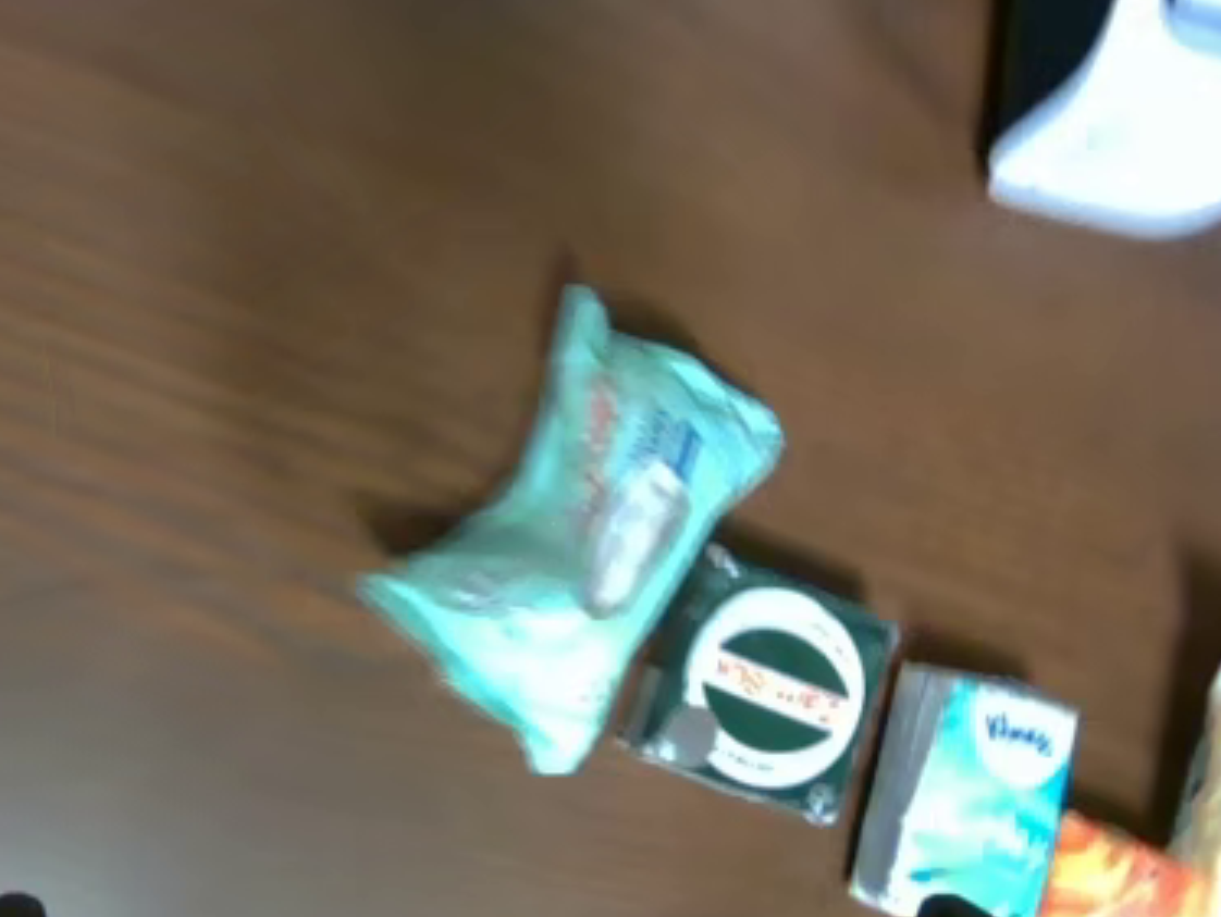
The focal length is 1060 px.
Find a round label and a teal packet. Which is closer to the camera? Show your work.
Round label: at (775, 677), depth: about 29.9 cm
Teal packet: at (530, 598), depth: about 27.1 cm
Depths: 27.1 < 29.9
Answer: teal packet
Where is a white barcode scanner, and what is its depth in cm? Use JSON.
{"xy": [1173, 93], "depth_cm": 29.2}
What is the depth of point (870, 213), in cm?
33.4
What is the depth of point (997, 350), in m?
0.345
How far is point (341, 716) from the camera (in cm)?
29.4
